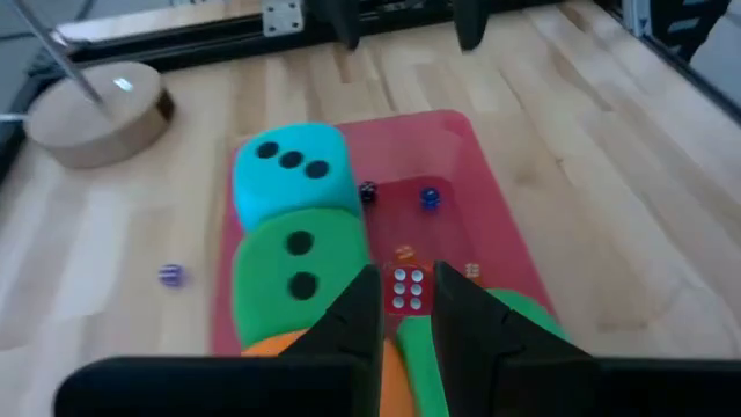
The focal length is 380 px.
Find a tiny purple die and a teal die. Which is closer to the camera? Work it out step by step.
Tiny purple die: pixel (170, 271), depth ≈ 29.3 cm
Teal die: pixel (292, 163), depth ≈ 25.3 cm
Comparison: 25.3 < 29.3
Answer: teal die
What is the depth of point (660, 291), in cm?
26.7
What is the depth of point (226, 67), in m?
0.474
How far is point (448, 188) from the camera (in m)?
0.336
